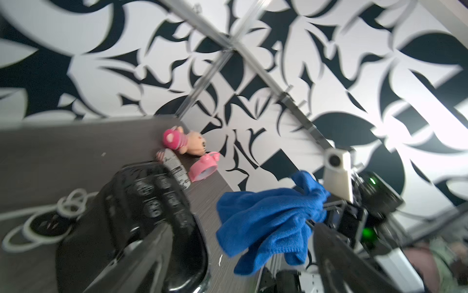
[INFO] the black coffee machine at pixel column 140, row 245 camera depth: 2.8 inches.
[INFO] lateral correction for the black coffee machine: 1.7 inches left.
